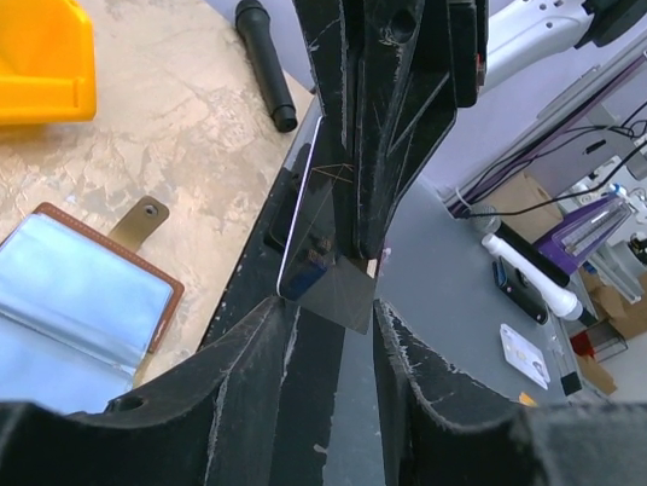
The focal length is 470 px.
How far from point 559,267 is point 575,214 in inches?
4.47

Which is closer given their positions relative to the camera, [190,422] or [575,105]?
[190,422]

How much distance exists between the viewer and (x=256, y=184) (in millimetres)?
480

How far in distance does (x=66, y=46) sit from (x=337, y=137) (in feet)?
0.863

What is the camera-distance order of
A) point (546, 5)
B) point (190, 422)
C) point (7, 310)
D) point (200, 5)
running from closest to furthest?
point (190, 422) < point (7, 310) < point (546, 5) < point (200, 5)

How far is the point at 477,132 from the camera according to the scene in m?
0.731

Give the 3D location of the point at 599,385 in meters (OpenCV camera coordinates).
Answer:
(1.454, 0.749, 2.391)

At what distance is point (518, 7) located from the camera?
0.411m

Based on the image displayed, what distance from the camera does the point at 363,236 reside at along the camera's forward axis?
0.550 ft

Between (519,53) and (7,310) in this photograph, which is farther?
(519,53)

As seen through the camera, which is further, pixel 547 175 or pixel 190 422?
pixel 547 175

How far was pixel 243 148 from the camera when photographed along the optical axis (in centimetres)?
50.2

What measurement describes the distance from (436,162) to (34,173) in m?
0.594

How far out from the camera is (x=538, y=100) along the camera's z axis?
27.25 inches

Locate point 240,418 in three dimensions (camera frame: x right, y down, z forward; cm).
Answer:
(-1.5, 3.1, 8.5)

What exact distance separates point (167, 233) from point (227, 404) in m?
0.306

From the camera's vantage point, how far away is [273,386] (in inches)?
4.73

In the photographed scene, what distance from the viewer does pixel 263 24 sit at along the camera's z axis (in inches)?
25.20

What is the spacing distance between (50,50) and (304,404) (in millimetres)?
307

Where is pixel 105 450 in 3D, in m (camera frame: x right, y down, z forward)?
(-0.020, 0.019, 0.044)

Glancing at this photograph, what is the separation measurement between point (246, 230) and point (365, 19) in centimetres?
30.0

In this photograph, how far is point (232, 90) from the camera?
559 millimetres

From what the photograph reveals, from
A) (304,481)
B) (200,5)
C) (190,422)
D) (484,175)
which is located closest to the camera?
(190,422)
